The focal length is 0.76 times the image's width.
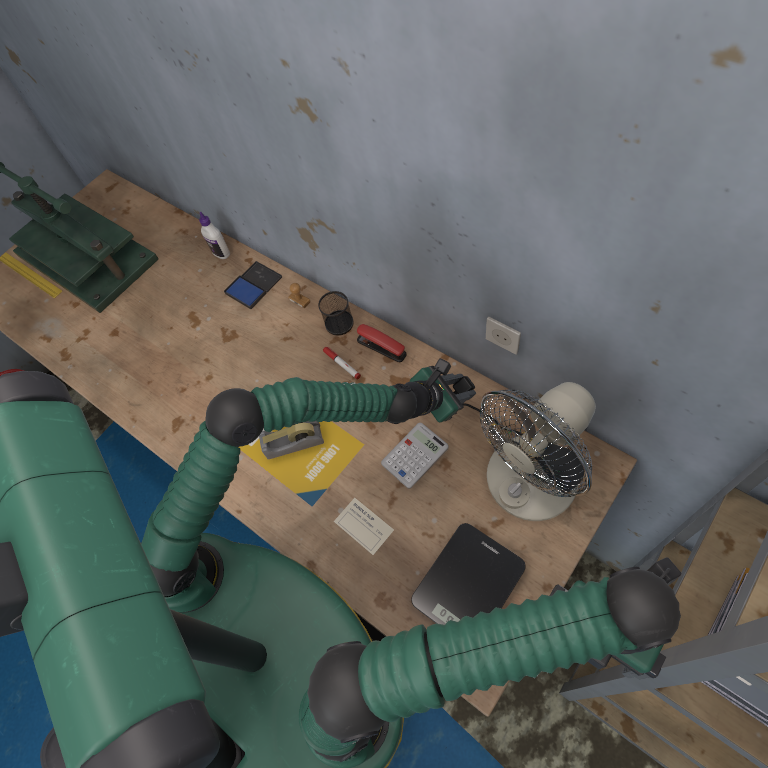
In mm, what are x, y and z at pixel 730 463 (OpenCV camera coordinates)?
(696, 160, 1194)

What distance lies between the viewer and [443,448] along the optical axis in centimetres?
144.7

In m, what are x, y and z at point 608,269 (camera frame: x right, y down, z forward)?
(0.375, -0.191, 0.993)

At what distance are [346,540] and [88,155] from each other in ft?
5.68

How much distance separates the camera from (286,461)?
4.913 ft

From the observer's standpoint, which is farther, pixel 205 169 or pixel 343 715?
pixel 205 169

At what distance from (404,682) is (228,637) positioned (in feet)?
1.34

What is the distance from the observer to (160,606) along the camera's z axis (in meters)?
0.48

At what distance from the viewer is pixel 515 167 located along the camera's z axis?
37.33 inches

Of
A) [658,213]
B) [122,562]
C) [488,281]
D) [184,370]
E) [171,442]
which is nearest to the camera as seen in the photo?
[122,562]

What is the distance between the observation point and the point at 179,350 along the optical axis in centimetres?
170.5

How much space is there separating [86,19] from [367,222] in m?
0.85

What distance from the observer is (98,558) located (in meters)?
0.48

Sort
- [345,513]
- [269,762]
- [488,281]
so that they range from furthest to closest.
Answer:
[345,513]
[488,281]
[269,762]

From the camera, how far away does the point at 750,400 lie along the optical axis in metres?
1.02

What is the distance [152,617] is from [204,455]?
1.544 ft

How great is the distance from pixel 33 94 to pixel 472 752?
8.548 feet

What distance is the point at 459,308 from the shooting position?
54.40 inches

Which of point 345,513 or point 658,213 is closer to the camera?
point 658,213

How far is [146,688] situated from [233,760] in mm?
764

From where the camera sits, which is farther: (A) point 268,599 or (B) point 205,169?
(B) point 205,169

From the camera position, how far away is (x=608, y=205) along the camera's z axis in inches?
35.13

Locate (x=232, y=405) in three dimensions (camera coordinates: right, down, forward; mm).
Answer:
(-231, 33, 909)
